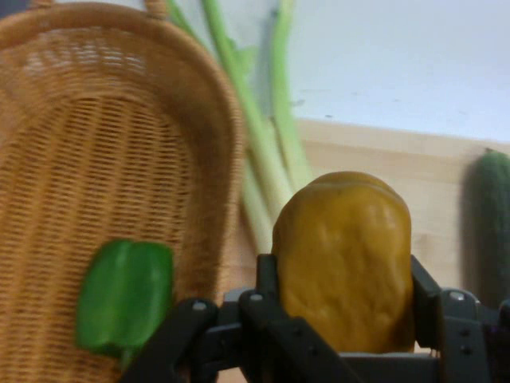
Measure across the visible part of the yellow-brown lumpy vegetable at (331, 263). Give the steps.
True span ≈ 4.1 cm
Edge pixels: (278, 265), (410, 261)
Span in pixels = √((410 - 278)² + (265 - 261)²) = 132 px
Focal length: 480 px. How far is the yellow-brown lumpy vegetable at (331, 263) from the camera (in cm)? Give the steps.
Depth = focal length · true span / span in pixels = 480 · 4.1 / 132 = 14.9 cm
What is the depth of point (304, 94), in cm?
45.6
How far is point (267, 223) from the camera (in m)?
0.374
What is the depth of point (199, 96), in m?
0.396
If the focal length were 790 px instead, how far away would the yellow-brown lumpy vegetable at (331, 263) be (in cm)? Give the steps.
Depth = focal length · true span / span in pixels = 790 · 4.1 / 132 = 24.5 cm
